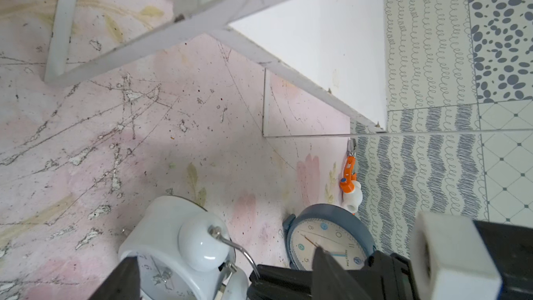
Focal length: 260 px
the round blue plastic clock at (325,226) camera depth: 0.39 m
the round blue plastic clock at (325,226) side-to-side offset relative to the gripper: 0.14 m right
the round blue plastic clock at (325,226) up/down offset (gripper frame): 0.21 m down
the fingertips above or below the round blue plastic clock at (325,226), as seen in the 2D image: below
